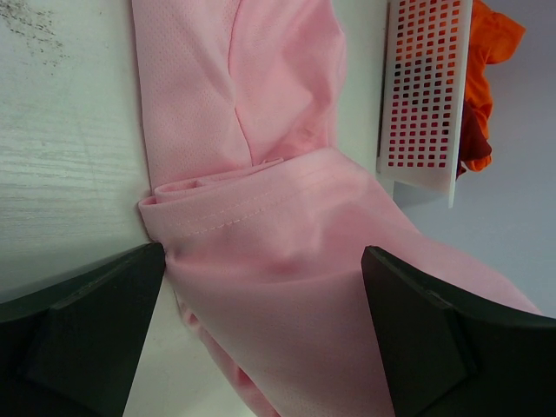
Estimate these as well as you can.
* **fingers to the pink cloth at [263, 216] forward along the tool axis:** 2 cm
